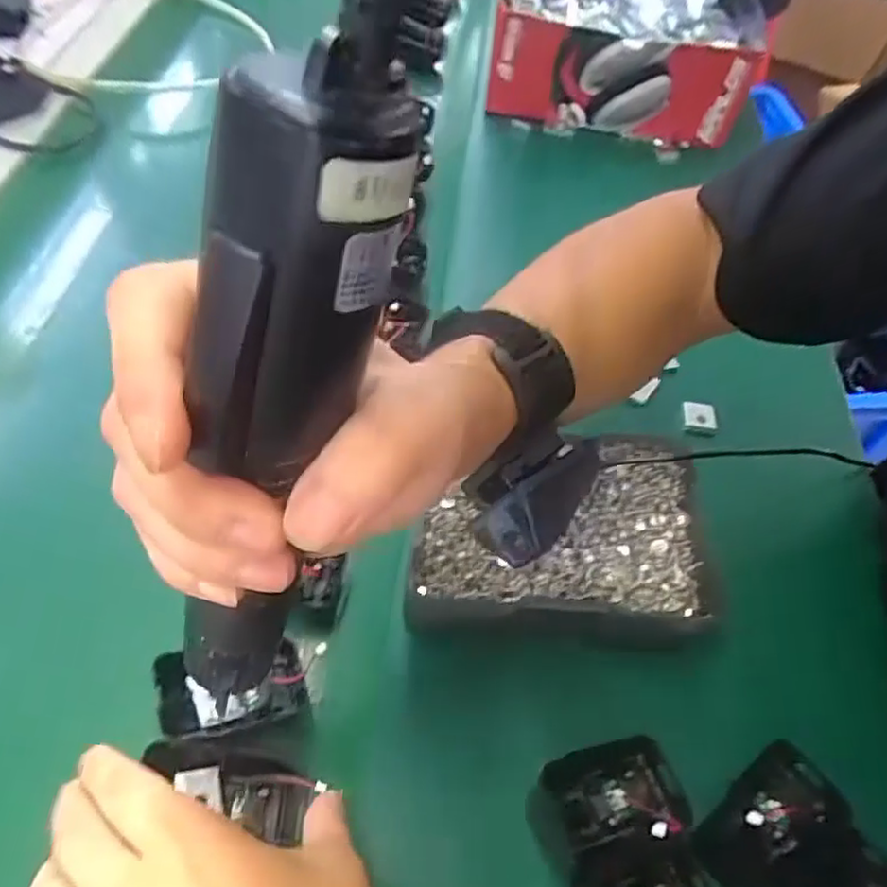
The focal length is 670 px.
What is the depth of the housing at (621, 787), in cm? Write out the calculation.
Edge pixels: (530, 819), (678, 781)
True size ≈ 7.1 cm
Size in pixels = sqrt((678 - 530)^2 + (819 - 781)^2) = 153 px
Distance from the camera = focal length * true size / size in pixels = 670 * 7.1 / 153 = 31.1 cm
